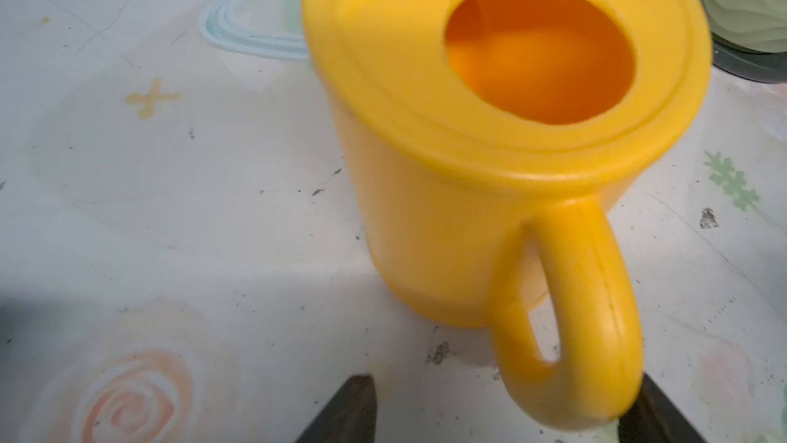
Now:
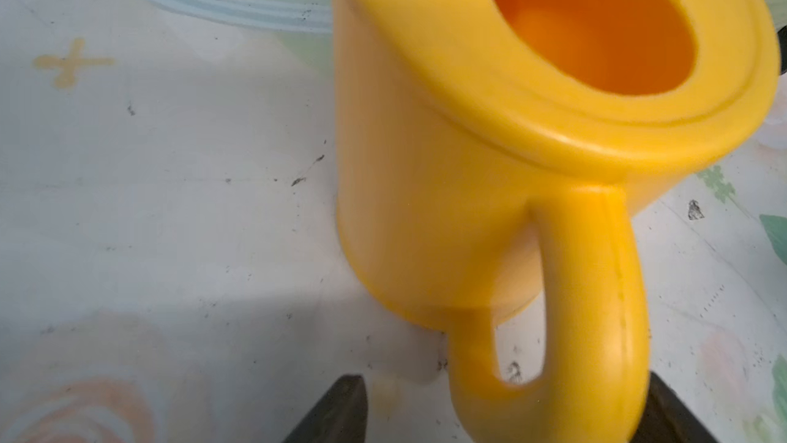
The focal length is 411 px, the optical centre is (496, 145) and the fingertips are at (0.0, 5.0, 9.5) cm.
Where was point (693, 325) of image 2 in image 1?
[694, 337]
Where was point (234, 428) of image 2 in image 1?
[252, 398]
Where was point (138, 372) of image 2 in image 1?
[184, 347]
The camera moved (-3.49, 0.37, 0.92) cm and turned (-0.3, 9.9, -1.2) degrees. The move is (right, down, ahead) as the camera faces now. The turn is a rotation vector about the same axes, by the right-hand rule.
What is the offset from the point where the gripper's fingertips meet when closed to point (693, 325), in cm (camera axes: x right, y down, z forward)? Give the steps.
In image 1: (694, 337)
Lens distortion: small
Without the rotation = (694, 337) rotated by (0.3, -9.9, 1.2) degrees = (608, 326)
Parallax in x = 608 - 693 = -85 px
Pixels from centre = 608 - 496 = 112 px
Depth = (focal length * move right - pixels from centre * move ahead) / parallax = (411 * (-3.49) - 112 * 0.92) / (-85) = (-1434.39 - 103.04) / (-85) = -1537.43 / (-85) = 18.1 cm
Right of the camera ~ 8.7 cm
Down from the camera ~ 7.3 cm
From the fingertips = (right, down, depth) - fingertips = (8.7, 7.3, 18.1) - (0.0, 5.0, 9.5) = (8.7, 2.3, 8.6) cm
If I closed now, would that point be between the fingertips? no
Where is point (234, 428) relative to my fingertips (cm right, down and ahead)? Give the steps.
In image 1: (252, 398)
Lens distortion: small
Without the rotation = (252, 398) rotated by (0.3, -9.9, 1.2) degrees = (139, 422)
Parallax in x = 139 - 234 = -95 px
Pixels from centre = 139 - 496 = -357 px
Depth = (focal length * move right - pixels from centre * move ahead) / parallax = (411 * (-3.49) - (-357) * 0.92) / (-95) = (-1434.39 - (-328.44)) / (-95) = -1105.95 / (-95) = 11.6 cm
Right of the camera ~ -7.4 cm
Down from the camera ~ 7.4 cm
From the fingertips = (right, down, depth) - fingertips = (-7.4, 7.4, 11.6) - (0.0, 5.0, 9.5) = (-7.4, 2.4, 2.1) cm
If I closed now, would that point be between the fingertips? no
